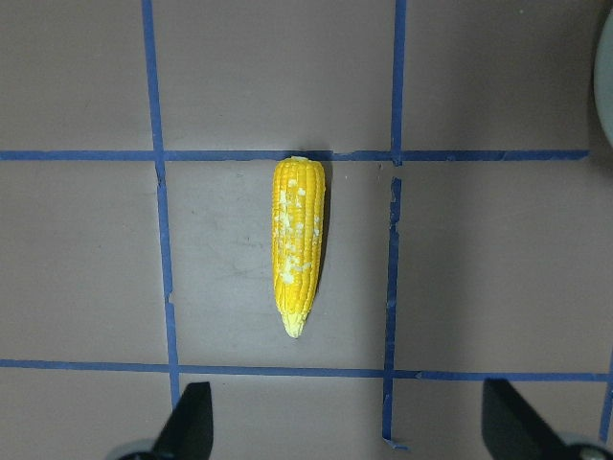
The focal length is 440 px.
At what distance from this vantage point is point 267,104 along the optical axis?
1.427 ft

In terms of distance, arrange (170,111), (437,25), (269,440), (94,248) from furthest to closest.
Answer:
(269,440), (94,248), (170,111), (437,25)

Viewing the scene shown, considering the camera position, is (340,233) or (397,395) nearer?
(340,233)

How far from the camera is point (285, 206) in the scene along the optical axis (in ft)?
1.340

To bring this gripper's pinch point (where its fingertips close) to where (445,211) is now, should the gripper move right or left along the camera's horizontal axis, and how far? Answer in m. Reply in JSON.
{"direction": "right", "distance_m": 0.125}

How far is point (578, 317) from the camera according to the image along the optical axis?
46.6cm

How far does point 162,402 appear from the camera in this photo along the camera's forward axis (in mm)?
518

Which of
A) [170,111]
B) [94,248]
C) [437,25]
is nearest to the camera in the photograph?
[437,25]

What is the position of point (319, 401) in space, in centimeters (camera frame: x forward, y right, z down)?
(50.6, 1.0, 19.6)

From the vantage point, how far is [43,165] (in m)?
0.460

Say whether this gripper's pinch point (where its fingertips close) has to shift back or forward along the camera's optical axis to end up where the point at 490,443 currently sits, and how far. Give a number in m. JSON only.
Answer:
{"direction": "back", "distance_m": 0.021}

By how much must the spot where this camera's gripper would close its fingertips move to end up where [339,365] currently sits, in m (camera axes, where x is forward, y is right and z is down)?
(0.334, 0.020, 0.094)

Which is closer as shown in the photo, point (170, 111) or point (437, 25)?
point (437, 25)

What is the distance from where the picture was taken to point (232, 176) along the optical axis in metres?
0.453

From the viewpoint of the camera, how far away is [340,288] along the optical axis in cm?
47.4

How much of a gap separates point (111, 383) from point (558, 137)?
550mm

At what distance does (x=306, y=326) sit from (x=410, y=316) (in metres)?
0.113

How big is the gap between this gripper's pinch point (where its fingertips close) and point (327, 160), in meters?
0.312

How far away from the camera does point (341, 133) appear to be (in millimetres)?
437

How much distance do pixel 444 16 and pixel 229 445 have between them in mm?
517

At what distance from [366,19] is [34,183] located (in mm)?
377

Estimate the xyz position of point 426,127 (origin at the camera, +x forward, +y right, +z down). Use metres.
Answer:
(0.431, 0.113, -0.099)

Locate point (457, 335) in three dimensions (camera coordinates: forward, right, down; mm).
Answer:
(478, 158, 115)

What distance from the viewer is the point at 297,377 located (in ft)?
1.642

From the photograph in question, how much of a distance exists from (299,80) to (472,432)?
0.430 metres

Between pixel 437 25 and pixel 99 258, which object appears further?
pixel 99 258

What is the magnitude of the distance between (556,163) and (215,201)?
34.3 cm
